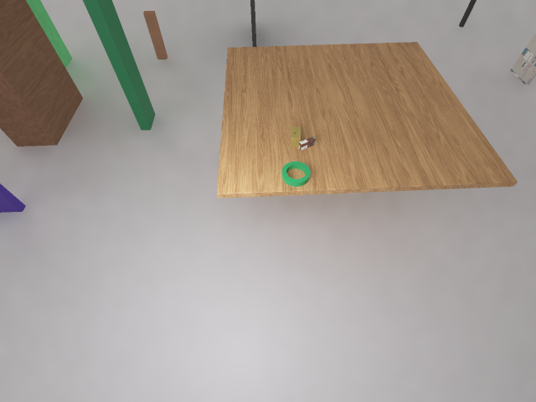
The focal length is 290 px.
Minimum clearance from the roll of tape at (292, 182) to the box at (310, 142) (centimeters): 8.8
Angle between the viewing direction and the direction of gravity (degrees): 36
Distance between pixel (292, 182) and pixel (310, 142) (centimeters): 23.2
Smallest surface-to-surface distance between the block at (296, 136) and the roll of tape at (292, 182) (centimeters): 10.9
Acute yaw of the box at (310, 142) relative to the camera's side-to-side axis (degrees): 30
